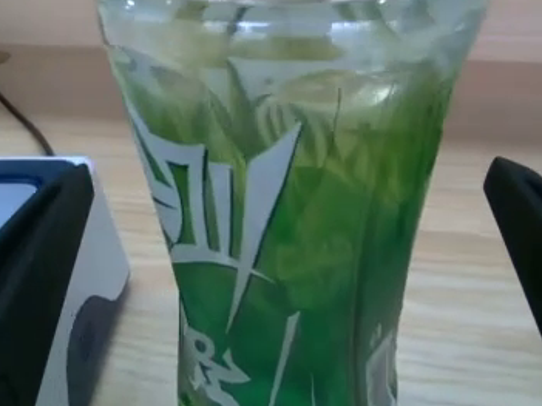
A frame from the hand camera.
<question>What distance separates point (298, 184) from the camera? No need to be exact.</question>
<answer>8 cm.</answer>
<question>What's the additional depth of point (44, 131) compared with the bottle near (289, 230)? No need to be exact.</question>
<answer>27 cm.</answer>
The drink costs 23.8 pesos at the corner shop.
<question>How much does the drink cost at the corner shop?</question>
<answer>The drink costs 23.8 pesos.</answer>
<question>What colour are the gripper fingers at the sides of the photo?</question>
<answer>Black</answer>
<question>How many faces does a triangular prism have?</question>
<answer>A triangular prism has five faces.</answer>
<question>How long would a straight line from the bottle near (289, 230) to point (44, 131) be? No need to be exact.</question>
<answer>32 cm.</answer>
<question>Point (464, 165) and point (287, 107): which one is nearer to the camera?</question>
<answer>Point (287, 107).</answer>
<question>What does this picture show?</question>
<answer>A clear container with green contents and pale lettering stands on a light wooden surface between two dark gripper fingers, with a white and blue object at the left.</answer>
